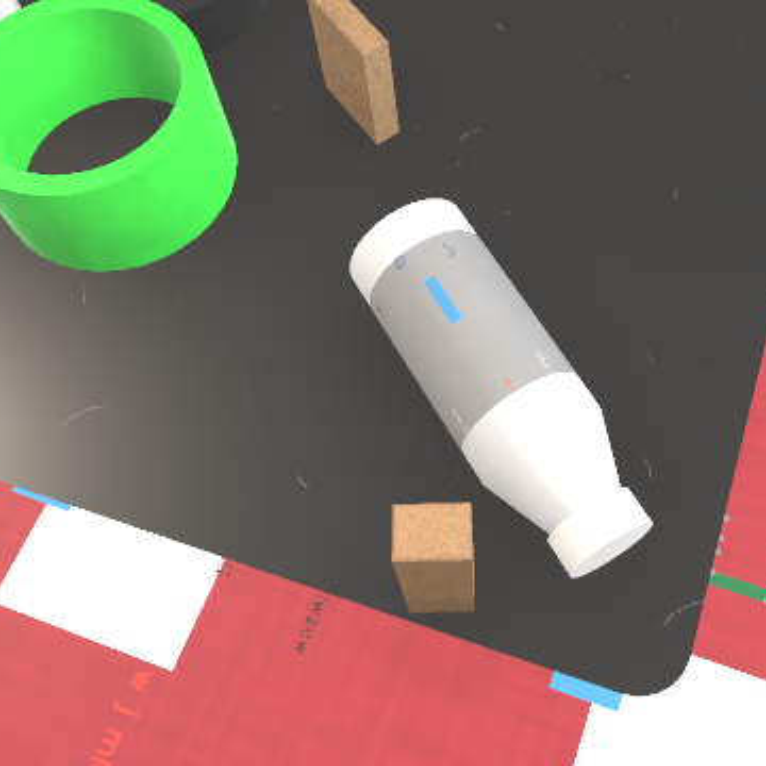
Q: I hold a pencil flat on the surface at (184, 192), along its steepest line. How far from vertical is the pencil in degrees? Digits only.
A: 0
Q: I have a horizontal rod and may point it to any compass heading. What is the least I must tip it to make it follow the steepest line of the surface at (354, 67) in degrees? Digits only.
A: 90
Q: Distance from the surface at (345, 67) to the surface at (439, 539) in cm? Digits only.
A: 20.1
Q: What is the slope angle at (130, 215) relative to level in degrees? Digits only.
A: 90
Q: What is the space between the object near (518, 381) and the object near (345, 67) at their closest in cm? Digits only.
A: 6.1
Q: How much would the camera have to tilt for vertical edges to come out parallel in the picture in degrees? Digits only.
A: 64
